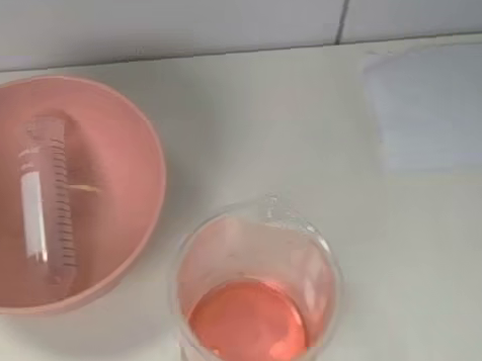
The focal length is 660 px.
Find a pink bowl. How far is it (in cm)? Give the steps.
Position in the image: (114, 148)
Edges: (31, 314), (86, 79)
Size in the image = √((86 − 31)² + (314 − 79)²) = 241 px
Actual size ≈ 14.6 cm
Distance from the camera = focal length × actual size / size in the image = 660 × 14.6 / 241 = 40.0 cm
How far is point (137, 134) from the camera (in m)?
0.40
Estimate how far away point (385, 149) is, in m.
0.46
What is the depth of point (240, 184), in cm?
45.4
